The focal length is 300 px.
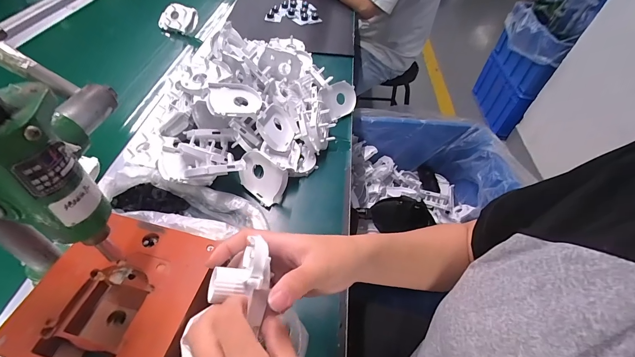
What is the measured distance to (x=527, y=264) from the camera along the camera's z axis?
236 millimetres

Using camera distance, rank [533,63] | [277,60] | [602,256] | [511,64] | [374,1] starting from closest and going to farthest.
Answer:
[602,256], [277,60], [374,1], [533,63], [511,64]

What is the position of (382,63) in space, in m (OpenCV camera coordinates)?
(0.247, -0.433, 1.135)

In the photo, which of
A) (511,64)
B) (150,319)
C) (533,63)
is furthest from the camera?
(511,64)

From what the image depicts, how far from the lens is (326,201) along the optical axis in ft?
1.648

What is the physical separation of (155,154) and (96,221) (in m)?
0.253

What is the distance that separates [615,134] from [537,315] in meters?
1.545

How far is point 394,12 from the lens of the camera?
0.953 m

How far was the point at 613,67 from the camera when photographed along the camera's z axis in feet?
3.548

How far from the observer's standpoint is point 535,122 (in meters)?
1.358

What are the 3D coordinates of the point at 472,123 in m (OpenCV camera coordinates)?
(0.440, -0.155, 0.851)

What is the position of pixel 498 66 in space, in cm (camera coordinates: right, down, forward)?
(88.1, -54.7, 146.3)

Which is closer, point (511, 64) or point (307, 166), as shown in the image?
point (307, 166)

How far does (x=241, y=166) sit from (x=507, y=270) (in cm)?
34.0

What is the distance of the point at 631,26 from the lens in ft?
3.167

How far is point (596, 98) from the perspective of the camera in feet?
3.918

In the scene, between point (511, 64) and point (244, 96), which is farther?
point (511, 64)

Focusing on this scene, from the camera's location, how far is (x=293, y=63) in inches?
22.38

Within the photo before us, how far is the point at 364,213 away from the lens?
0.761m

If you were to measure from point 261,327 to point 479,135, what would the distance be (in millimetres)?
805

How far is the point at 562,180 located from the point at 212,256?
13.20 inches

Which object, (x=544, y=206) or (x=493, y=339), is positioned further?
(x=544, y=206)

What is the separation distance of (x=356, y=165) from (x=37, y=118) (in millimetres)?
730
